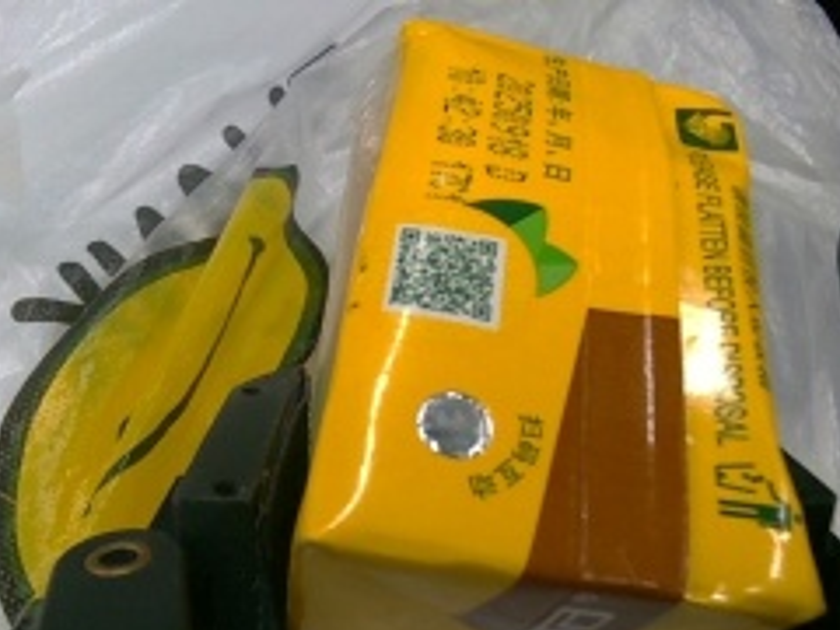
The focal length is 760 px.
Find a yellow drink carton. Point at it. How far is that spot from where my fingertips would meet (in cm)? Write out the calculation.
Where the fingertips would meet: at (457, 463), depth ≈ 11.2 cm
Yellow drink carton: at (537, 330), depth ≈ 7.4 cm
Ahead = object depth - fingertip depth = 7.4 - 11.2 = -3.8 cm
Right of the fingertips ≈ 0.4 cm
Down from the fingertips ≈ -1.5 cm
Distance = sqrt(ahead^2 + right^2 + down^2) = sqrt((-3.8)^2 + 0.4^2 + (-1.5)^2) = 4.1 cm
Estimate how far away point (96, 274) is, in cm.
18.4
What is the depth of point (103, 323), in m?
0.171
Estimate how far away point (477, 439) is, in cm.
6.8
